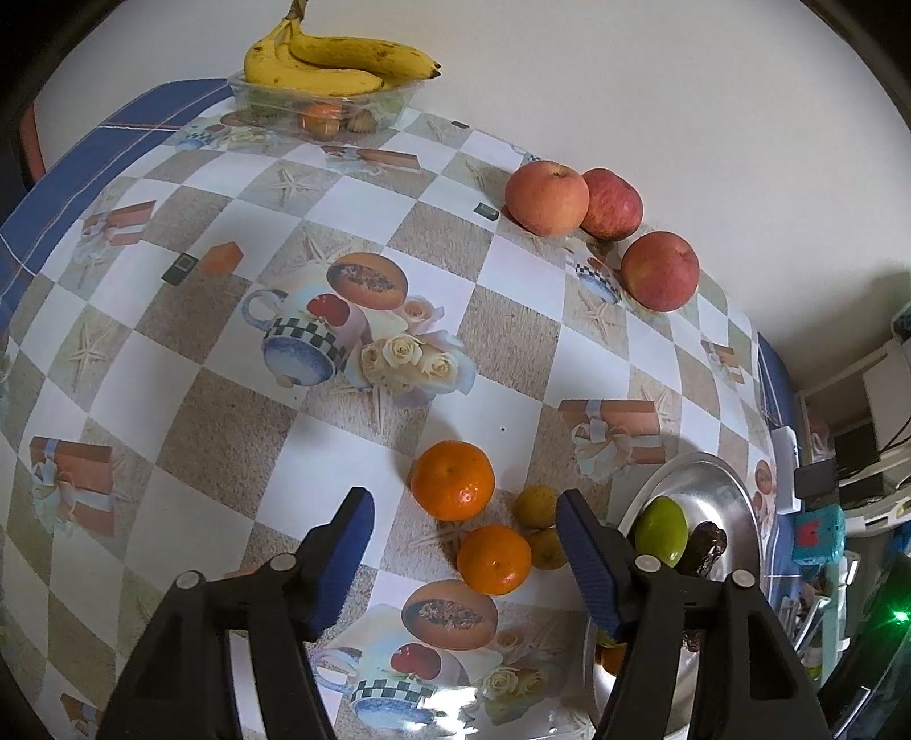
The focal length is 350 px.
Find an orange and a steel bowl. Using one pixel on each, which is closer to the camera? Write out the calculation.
Orange: at (450, 481), depth ≈ 15.4 cm
Steel bowl: at (700, 481), depth ≈ 22.7 cm
Compare the depths: 15.4 < 22.7
Closer to the camera: orange
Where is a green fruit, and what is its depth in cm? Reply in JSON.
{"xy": [662, 533], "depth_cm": 18.5}
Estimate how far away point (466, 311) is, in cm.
22.0
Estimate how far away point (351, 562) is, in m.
0.09
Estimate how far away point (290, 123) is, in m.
0.24
